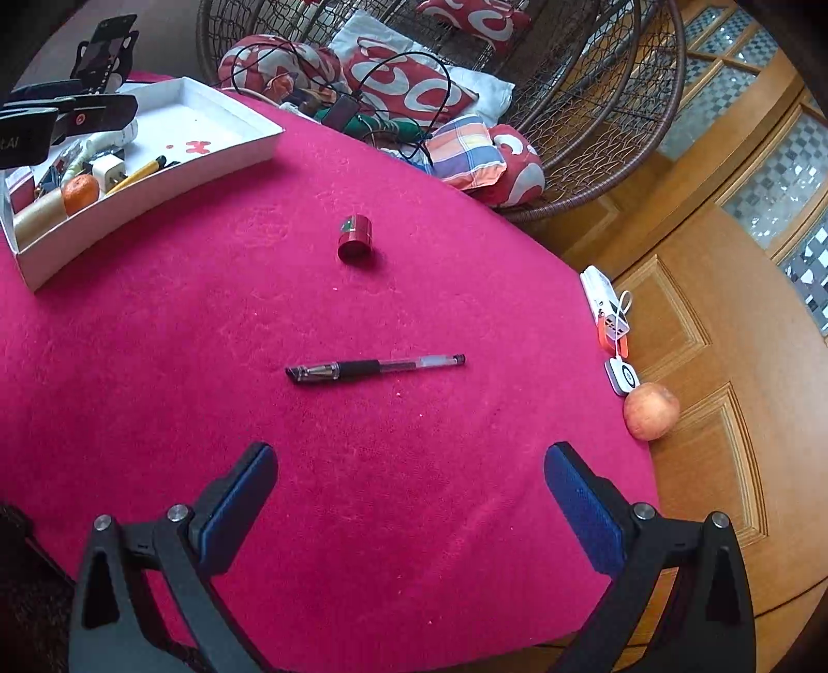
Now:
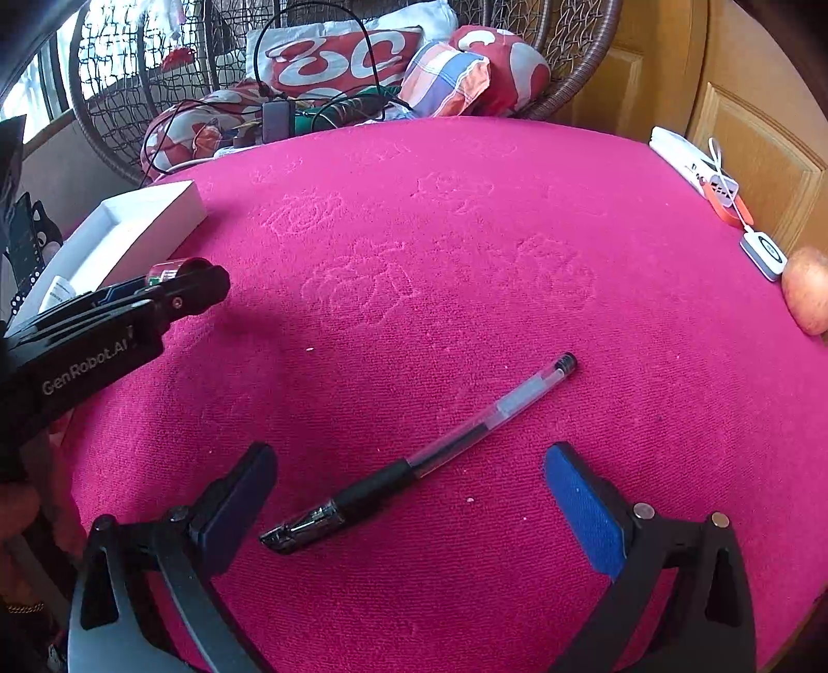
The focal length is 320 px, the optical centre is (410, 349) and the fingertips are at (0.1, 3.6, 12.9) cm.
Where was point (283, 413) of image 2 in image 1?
[311, 313]
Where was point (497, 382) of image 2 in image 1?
[424, 350]
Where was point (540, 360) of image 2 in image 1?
[447, 350]
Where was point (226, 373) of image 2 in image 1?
[276, 275]
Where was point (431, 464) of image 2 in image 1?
[388, 368]
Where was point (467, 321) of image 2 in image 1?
[418, 317]
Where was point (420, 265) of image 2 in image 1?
[403, 278]
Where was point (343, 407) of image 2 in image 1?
[346, 325]
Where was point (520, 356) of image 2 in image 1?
[438, 345]
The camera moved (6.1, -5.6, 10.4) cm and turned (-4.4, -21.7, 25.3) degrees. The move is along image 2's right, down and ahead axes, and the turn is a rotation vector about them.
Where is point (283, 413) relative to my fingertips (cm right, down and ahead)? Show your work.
Match in image 1: (311, 313)
Lens distortion: small
Without the rotation = (311, 313) rotated by (4.4, 21.7, -25.3) degrees = (420, 309)
Shift in x = 420 - 283 = 137 px
Pixels from centre = 420 - 410 = 10 px
Depth = (focal length * move right - pixels from centre * move ahead) / shift = (320 * 6.1 - 10 * 10.4) / 137 = (1952 - 104) / 137 = 1848 / 137 = 13.5 cm
Right of the camera ~ -5.8 cm
Down from the camera ~ 2.9 cm
Offset = (right, down, depth) - fingertips = (-5.8, 2.9, 13.5) - (0.1, 3.6, 12.9) = (-5.9, -0.7, 0.6) cm
Between the fingers? no
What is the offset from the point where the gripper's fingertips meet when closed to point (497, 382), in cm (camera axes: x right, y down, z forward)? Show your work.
Match in image 1: (424, 350)
Lens distortion: small
Without the rotation = (424, 350) rotated by (4.4, 21.7, -25.3) degrees = (543, 290)
Shift in y = 290 - 382 = -92 px
Pixels from centre = 290 - 349 = -59 px
Depth = (focal length * move down - pixels from centre * move ahead) / shift = (320 * (-5.6) - (-59) * 10.4) / (-92) = (-1792 - (-613.6)) / (-92) = -1178.4 / (-92) = 12.8 cm
Right of the camera = (x - centre x) * depth / focal length = (497 - 410) * 12.8 / 320 = 3.5 cm
Down from the camera = (y - centre y) * depth / focal length = (382 - 349) * 12.8 / 320 = 1.3 cm
Offset = (right, down, depth) - fingertips = (3.5, 1.3, 12.8) - (0.1, 3.6, 12.9) = (3.4, -2.3, -0.1) cm
Between the fingers? no
